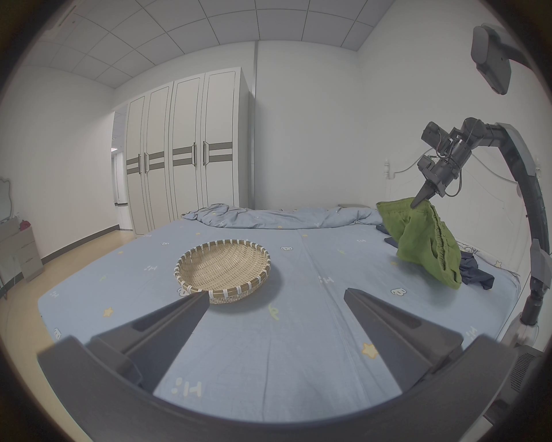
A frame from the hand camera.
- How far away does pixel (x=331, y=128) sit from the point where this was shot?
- 1.68 meters
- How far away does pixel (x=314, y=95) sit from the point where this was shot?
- 1.56 meters
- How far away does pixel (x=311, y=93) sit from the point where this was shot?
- 1.55 meters
